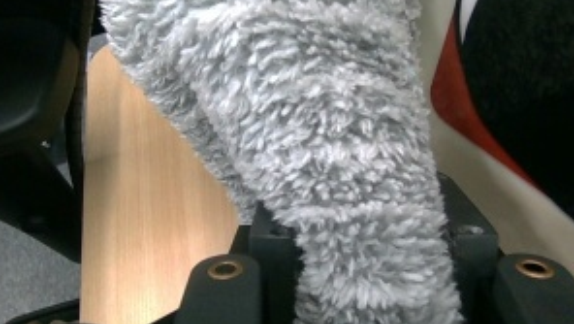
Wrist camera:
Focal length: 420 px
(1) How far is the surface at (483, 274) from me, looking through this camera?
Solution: About 7 centimetres
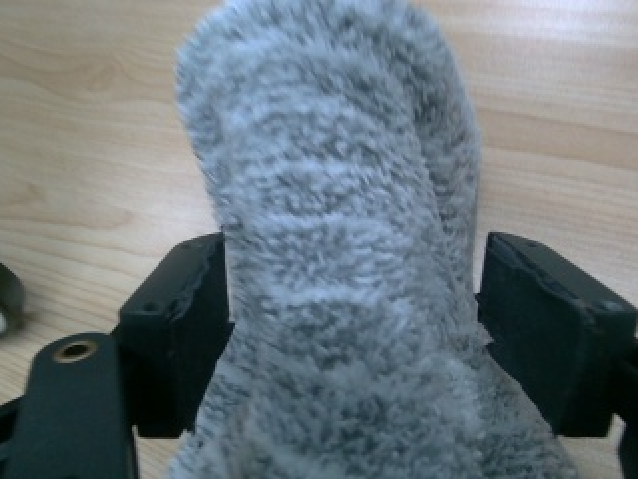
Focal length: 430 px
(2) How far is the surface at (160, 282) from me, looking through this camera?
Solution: About 8 centimetres
